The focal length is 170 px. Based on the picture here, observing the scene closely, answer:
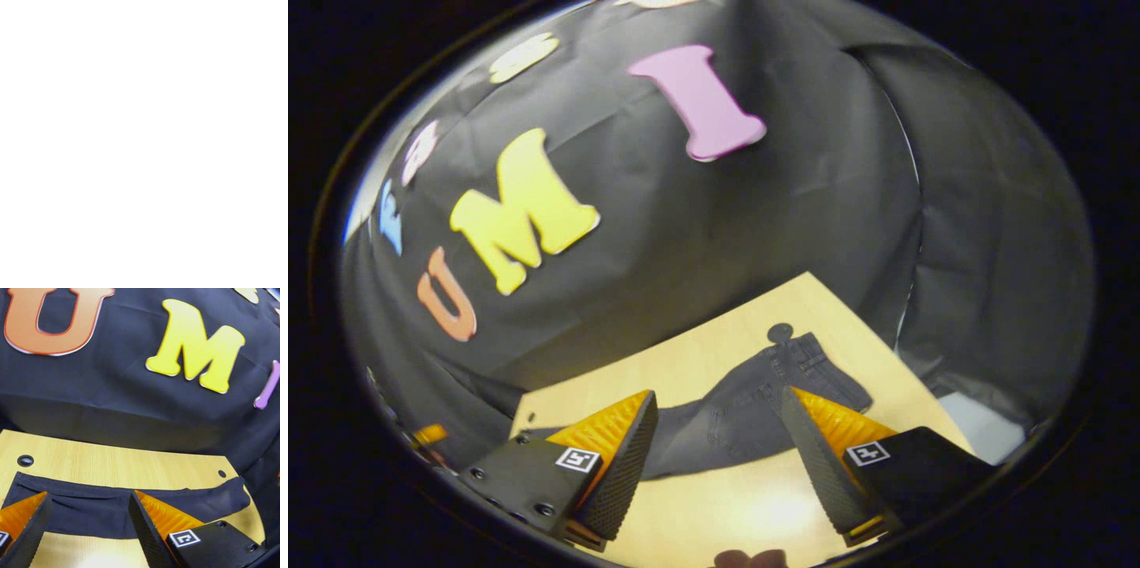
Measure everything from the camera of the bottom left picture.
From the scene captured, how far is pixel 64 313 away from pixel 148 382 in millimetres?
335

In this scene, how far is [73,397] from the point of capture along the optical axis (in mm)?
468

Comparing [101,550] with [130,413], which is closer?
[101,550]

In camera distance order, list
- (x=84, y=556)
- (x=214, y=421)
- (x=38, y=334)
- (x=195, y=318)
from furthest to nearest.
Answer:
(x=214, y=421)
(x=195, y=318)
(x=38, y=334)
(x=84, y=556)

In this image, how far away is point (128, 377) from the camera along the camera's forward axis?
473 mm

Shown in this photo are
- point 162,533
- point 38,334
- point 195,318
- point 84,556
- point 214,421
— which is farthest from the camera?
point 214,421

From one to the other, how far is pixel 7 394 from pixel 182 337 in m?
0.582

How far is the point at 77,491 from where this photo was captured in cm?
40.3

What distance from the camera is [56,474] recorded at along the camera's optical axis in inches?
17.03

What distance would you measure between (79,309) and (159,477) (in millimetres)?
652

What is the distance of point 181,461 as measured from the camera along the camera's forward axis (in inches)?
28.38

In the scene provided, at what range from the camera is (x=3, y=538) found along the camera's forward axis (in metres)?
0.049

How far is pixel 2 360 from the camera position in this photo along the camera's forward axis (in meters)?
0.340

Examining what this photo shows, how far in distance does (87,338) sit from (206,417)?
0.529 m

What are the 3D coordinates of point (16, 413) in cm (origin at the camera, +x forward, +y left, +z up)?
(45.3, 40.9, 5.7)

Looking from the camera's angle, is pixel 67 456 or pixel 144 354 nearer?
pixel 144 354

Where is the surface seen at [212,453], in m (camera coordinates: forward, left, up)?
(0.845, -0.394, -0.151)

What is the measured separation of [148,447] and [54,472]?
386 millimetres

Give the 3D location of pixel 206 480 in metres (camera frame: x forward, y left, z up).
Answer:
(0.665, -0.298, -0.248)

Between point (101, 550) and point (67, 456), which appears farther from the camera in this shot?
point (67, 456)

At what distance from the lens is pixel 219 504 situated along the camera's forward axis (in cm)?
51.2

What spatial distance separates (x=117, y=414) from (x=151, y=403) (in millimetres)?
119

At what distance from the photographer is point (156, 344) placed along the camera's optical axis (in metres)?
0.432
